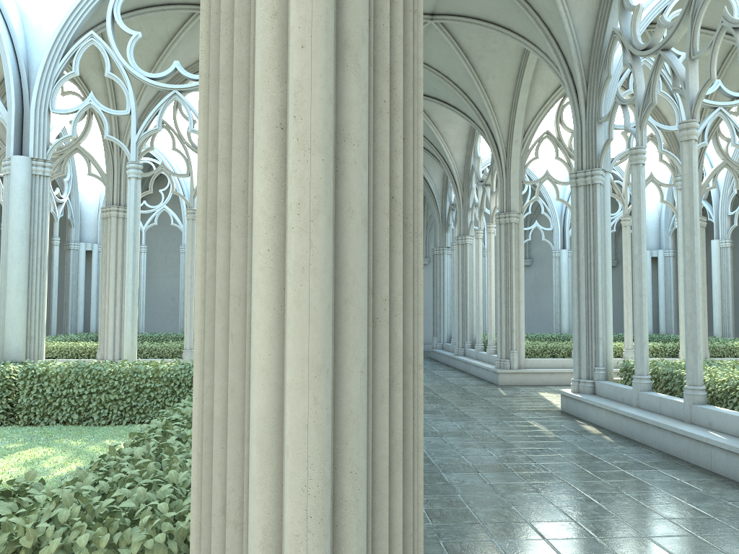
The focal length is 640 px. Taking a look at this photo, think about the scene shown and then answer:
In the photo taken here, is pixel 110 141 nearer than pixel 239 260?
No

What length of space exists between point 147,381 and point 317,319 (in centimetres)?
815

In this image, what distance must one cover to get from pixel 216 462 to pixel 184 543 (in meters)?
0.64

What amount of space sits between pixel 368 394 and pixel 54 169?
49.4 ft

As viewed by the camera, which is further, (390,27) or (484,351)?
(484,351)

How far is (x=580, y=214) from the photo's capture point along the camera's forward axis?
10.7 meters

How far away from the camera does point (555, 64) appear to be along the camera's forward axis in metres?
11.3

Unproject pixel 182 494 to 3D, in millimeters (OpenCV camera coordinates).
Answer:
(-837, 976, 2871)

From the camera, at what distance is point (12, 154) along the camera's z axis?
9.95m

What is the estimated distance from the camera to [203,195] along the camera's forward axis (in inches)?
76.7

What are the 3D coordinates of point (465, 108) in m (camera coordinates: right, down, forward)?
(2.43, -4.25, 16.13)

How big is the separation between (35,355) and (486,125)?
431 inches

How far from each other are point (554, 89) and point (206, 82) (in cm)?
1419

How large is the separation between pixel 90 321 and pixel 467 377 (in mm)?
13672

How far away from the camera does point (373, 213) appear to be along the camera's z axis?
1.90 meters

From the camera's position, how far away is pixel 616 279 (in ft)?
94.2

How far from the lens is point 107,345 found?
14.3m

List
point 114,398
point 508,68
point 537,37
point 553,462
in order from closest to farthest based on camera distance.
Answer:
point 553,462 → point 114,398 → point 537,37 → point 508,68

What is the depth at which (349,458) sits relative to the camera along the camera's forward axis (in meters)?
1.76

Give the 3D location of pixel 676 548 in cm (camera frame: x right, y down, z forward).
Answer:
(219, 194, 457)

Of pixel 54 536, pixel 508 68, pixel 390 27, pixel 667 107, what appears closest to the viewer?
pixel 390 27

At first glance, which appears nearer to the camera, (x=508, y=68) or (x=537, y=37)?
(x=537, y=37)

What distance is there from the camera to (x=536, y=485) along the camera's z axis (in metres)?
6.22
